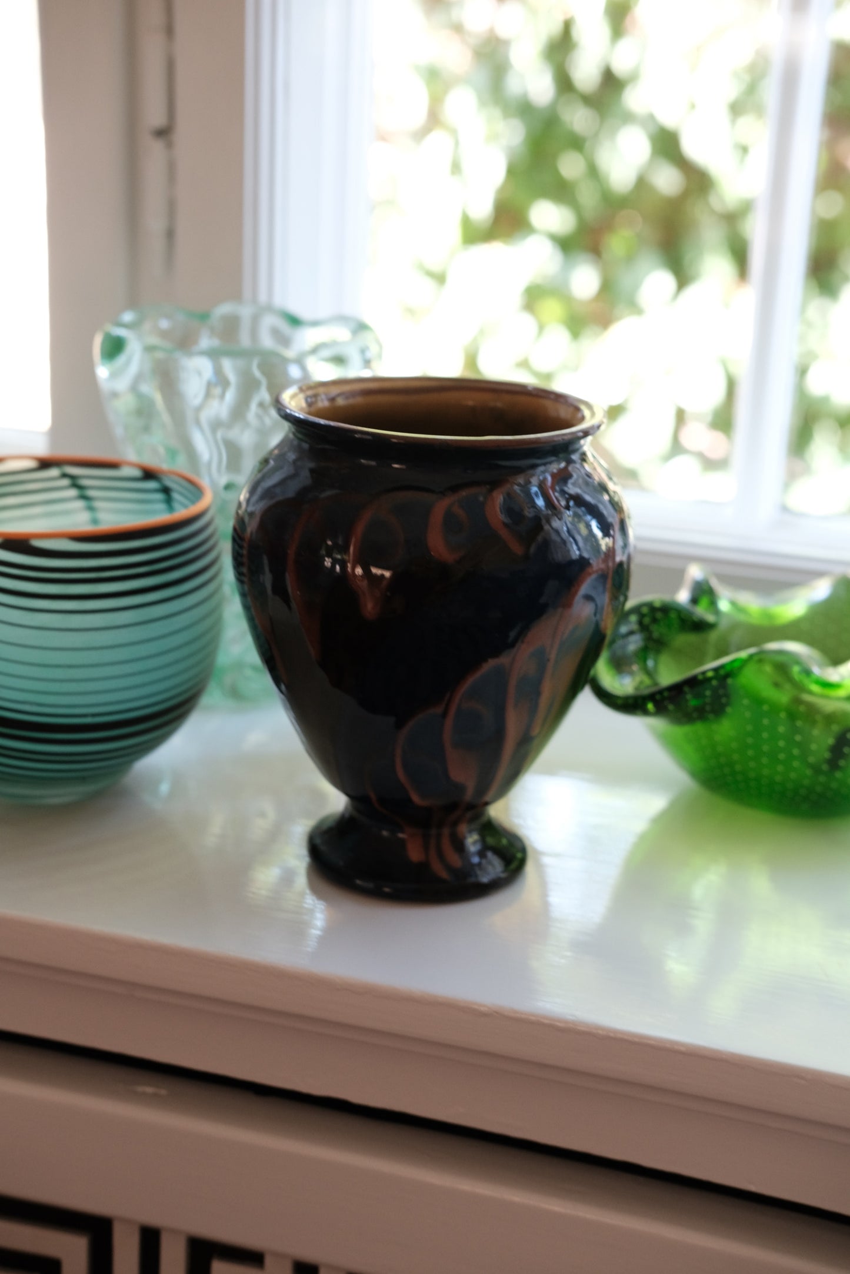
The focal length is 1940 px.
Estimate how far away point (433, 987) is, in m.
0.69
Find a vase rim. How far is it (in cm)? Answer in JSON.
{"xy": [433, 389], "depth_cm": 75.8}
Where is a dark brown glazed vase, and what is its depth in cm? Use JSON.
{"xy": [428, 611], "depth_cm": 67.0}
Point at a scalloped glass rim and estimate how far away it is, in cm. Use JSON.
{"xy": [150, 344], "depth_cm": 87.9}
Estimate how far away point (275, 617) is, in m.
0.70
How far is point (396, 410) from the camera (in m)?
0.76
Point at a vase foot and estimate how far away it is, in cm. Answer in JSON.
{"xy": [416, 856], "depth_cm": 74.2}
